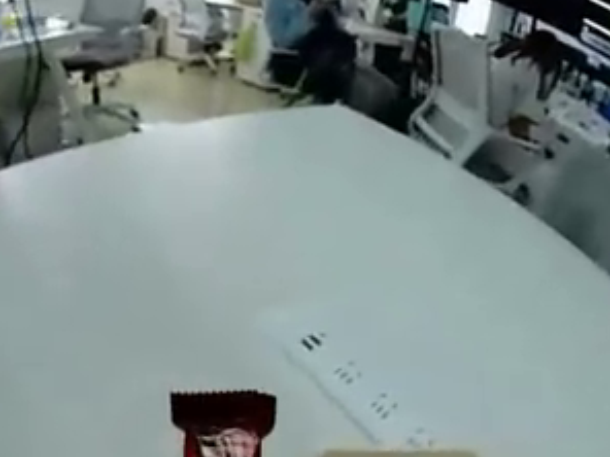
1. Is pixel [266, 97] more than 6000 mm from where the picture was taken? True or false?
False
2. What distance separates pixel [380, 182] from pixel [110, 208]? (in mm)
The vector from pixel [380, 182] to pixel [110, 208] has a length of 406 mm.
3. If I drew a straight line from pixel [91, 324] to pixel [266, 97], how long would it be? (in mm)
distance from pixel [91, 324] to pixel [266, 97] is roughly 3406 mm
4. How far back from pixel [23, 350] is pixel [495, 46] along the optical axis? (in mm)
Relative to the camera, pixel [495, 46] is deeper than pixel [23, 350] by 1233 mm.
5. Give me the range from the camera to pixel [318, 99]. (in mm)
From the viewpoint of this photo, pixel [318, 99] is 2273 mm away.
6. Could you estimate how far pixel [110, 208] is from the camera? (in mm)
Pixel [110, 208] appears at a camera distance of 480 mm.
